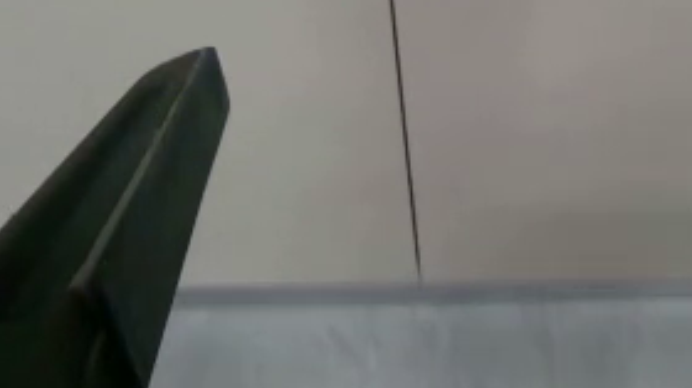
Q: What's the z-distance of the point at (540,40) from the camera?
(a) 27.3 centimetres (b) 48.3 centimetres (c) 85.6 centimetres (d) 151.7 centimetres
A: b
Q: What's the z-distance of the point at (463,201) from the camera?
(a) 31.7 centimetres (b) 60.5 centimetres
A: b
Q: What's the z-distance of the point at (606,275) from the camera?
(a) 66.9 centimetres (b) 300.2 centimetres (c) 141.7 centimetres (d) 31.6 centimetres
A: a
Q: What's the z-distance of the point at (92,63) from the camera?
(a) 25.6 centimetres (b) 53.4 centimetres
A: b
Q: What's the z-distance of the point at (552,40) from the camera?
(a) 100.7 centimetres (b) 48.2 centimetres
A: b
